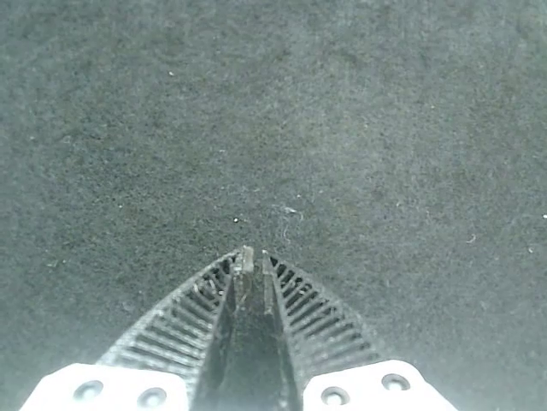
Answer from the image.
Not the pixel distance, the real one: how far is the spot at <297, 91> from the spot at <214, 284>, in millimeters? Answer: 81 mm
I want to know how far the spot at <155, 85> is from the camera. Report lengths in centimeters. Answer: 15.4 cm
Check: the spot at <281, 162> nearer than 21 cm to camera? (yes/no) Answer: yes
